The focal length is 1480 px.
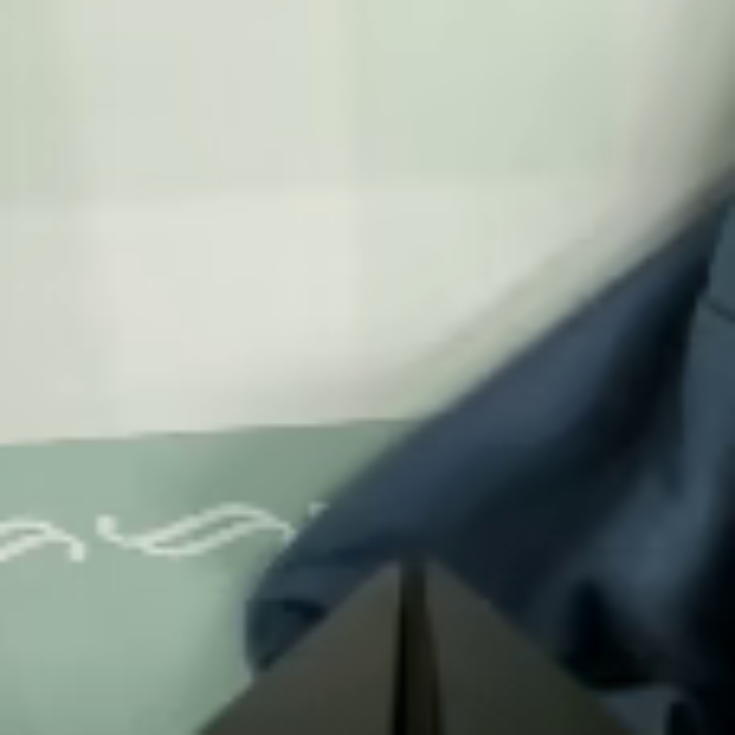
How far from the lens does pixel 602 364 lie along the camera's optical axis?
24.3 centimetres

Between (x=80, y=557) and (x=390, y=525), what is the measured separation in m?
0.057

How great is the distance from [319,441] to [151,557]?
39 mm

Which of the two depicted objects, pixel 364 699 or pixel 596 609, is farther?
pixel 596 609

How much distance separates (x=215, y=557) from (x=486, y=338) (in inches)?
2.53

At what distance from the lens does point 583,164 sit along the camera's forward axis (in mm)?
237

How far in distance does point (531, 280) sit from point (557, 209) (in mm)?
13

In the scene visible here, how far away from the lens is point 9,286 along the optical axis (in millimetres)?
242

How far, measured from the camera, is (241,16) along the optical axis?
0.737 feet

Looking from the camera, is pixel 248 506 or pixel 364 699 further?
pixel 248 506

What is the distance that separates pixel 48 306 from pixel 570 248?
87 millimetres

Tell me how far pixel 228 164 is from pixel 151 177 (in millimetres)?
12

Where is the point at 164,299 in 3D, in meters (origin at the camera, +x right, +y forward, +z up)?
(-0.034, 0.245, 0.011)

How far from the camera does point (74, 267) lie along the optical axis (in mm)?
241

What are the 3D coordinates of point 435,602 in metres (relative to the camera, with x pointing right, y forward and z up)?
(0.008, 0.181, -0.029)

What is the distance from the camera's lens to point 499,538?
10.12 inches

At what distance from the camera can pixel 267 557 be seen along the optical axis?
26.9cm

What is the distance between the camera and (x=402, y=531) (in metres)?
0.258

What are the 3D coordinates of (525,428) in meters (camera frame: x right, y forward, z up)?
(0.027, 0.248, -0.010)

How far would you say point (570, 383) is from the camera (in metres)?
0.245
